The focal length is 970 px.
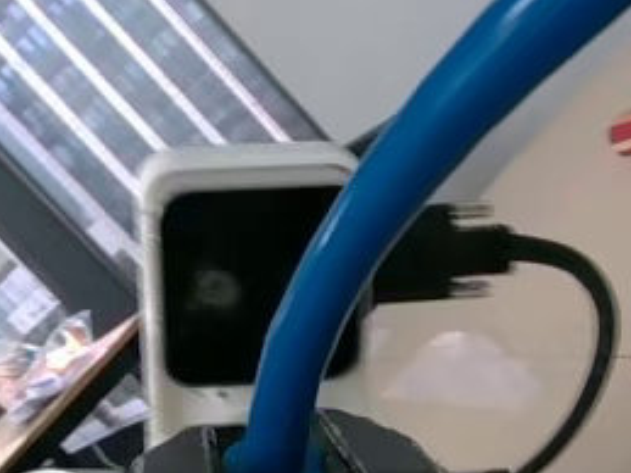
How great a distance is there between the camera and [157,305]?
0.632ft

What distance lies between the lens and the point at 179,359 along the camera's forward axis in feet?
0.633

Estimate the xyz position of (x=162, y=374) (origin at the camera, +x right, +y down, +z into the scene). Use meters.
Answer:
(-0.032, 0.028, 0.195)

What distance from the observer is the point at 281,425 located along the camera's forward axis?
77mm

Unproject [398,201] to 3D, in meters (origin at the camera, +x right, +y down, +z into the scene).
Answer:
(0.005, -0.002, 0.068)

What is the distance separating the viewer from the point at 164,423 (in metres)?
0.200

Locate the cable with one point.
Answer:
(476, 132)

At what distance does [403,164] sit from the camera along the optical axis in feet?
0.220

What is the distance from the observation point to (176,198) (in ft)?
0.612

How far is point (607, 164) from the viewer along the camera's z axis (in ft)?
2.174

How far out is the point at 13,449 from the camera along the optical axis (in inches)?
58.94
